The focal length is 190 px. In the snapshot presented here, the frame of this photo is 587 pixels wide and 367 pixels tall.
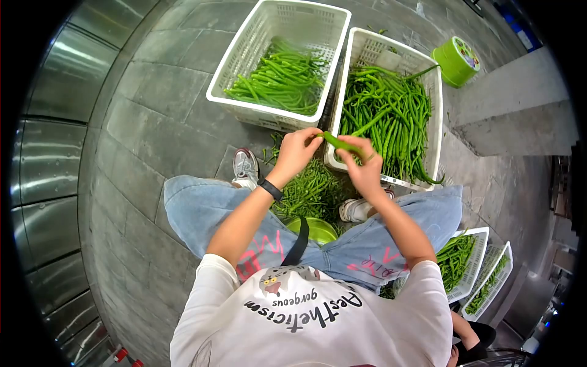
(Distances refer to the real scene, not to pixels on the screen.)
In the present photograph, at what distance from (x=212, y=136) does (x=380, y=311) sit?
2.944 ft

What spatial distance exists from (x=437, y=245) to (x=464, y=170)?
2.485ft

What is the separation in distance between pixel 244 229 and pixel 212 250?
0.253 ft

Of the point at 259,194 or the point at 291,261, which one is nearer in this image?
the point at 259,194

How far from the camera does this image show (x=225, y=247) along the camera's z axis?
1.048 ft

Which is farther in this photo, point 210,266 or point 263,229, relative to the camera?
point 263,229

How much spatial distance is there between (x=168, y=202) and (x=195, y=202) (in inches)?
2.45

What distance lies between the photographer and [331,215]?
782mm

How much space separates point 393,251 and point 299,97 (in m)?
0.575

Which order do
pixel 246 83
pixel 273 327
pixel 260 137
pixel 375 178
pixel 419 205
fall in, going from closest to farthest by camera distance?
pixel 273 327 → pixel 375 178 → pixel 419 205 → pixel 246 83 → pixel 260 137

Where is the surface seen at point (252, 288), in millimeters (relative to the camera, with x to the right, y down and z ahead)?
(-85, 187, 308)

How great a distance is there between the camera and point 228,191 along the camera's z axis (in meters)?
0.400

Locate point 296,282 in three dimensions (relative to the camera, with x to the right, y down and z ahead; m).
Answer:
(-0.003, 0.157, 0.288)

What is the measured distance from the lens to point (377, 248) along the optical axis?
42.4cm

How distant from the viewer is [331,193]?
767mm

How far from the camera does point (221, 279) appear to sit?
0.275 m

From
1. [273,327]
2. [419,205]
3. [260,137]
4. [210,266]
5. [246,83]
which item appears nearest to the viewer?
[273,327]

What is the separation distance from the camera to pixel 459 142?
0.744 meters

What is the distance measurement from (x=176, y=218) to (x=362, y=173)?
38.1 centimetres

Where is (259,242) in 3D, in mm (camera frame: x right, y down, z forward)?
(-90, 124, 413)

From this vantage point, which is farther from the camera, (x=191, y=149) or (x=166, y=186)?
(x=191, y=149)

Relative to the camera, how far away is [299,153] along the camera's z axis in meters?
0.353

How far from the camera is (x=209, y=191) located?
365 millimetres
